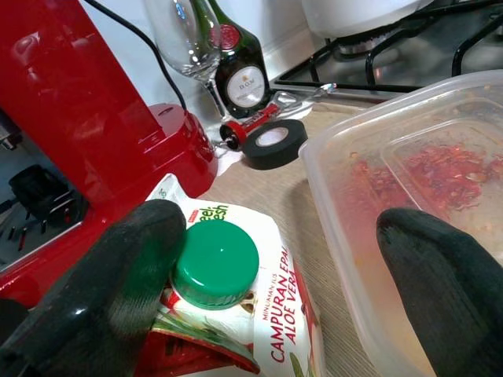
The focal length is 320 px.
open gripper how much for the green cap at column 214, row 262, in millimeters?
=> 25 millimeters
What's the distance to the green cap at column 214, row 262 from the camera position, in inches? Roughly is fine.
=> 4 inches
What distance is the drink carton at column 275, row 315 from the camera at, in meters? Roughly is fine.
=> 0.11 meters
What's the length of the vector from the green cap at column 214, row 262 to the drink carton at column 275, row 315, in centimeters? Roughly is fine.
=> 3 centimeters
